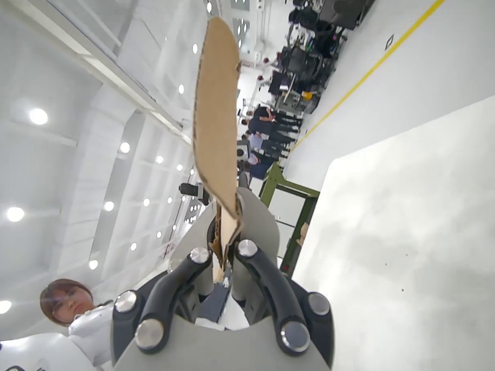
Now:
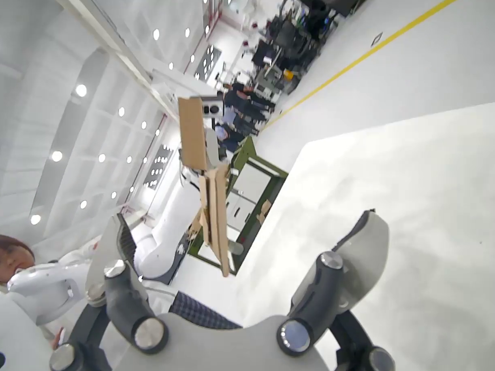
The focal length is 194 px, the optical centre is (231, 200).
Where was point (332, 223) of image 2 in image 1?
[373, 242]
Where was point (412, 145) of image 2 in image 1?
[442, 146]
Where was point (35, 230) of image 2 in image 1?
[93, 274]
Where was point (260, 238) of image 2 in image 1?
[301, 264]
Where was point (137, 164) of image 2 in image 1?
[177, 203]
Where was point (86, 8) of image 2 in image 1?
[122, 80]
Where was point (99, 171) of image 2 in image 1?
[144, 214]
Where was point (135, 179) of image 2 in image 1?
[176, 217]
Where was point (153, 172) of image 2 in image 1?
[192, 209]
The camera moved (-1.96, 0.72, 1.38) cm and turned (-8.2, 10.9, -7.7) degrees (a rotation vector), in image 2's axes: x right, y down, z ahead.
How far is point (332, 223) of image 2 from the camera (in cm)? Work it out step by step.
Match in image 1: (373, 242)
Lens distortion: too large to triangulate
Depth by eye: about 38.4 cm
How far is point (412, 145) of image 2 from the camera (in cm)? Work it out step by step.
Match in image 1: (442, 146)
Lens distortion: too large to triangulate
Depth by eye: about 28.8 cm
